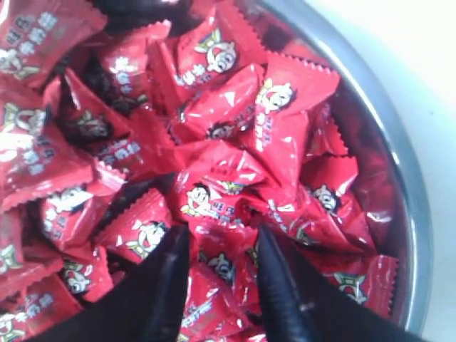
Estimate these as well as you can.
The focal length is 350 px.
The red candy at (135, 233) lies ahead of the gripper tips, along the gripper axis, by 1.6 centimetres.
